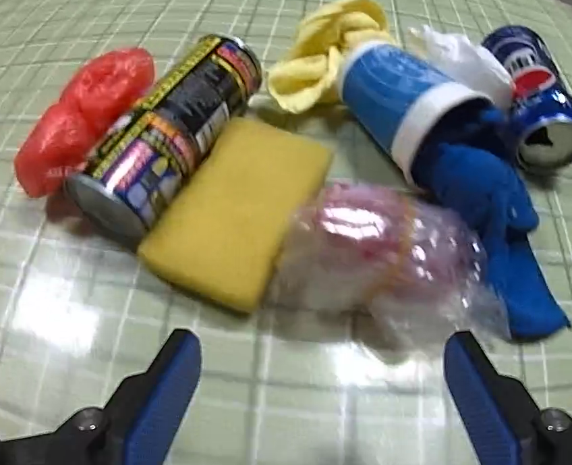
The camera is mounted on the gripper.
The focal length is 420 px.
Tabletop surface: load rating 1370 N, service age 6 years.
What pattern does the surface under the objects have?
A grid of lines
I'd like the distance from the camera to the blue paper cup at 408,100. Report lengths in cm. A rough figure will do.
roughly 20 centimeters
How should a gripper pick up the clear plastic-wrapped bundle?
Grip it gently around the middle, so the loose plastic doesn't slip or tear.
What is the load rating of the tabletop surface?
The tabletop surface has a load rating of 1370 N.
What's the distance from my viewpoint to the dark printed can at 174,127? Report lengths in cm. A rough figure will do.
roughly 20 centimeters
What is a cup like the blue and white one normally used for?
Holding drinks
